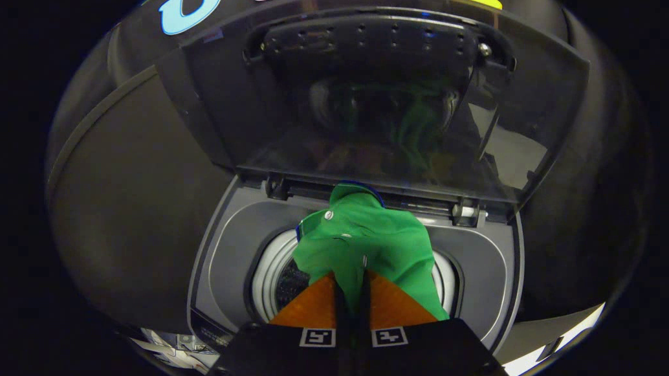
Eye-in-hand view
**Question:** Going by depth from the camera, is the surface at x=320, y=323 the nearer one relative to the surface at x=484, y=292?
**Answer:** Yes.

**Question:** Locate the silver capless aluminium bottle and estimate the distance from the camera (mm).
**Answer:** Can't see any silver capless aluminium bottle.

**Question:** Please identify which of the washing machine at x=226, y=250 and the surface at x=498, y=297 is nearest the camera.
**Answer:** The surface at x=498, y=297.

